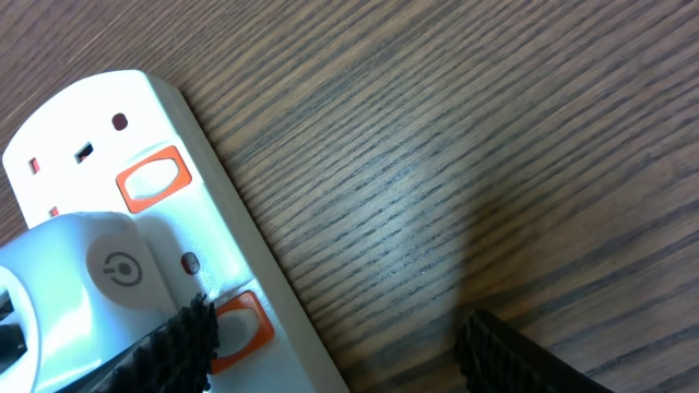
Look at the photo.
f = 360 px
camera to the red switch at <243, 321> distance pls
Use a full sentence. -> Relative to the camera, the red switch at <243, 321> sits at a depth of 10.4 cm.
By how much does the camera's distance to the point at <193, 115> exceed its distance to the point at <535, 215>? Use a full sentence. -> Taking the point at <535, 215> as the reference, the point at <193, 115> is farther away by 3.6 cm.
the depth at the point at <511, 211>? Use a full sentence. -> Judging by eye, the point at <511, 211> is 10.7 cm from the camera.
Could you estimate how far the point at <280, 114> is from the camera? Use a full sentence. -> Looking through the camera, the point at <280, 114> is about 13.1 cm away.
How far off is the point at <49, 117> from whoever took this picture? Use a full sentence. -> The point at <49, 117> has a depth from the camera of 12.6 cm.
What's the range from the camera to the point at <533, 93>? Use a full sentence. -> Measured from the camera, the point at <533, 93> is 10.8 cm away.
